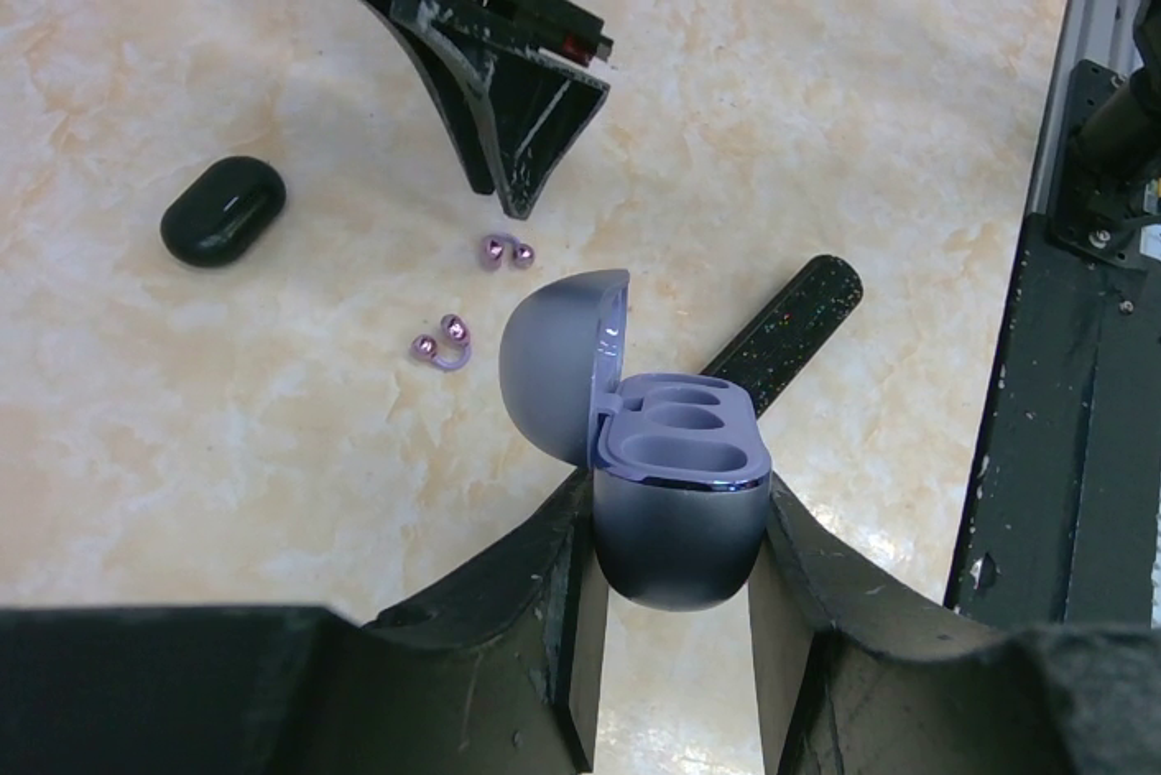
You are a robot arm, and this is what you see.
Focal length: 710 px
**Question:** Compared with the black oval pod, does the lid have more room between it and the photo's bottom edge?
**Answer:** No.

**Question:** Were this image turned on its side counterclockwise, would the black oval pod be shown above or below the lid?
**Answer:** Below.

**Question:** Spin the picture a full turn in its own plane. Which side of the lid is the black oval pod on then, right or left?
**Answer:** Left.

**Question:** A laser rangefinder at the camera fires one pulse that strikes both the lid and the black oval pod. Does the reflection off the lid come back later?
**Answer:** No.

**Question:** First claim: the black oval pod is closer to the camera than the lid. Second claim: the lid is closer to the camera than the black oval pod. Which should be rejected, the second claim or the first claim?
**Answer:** The first claim.

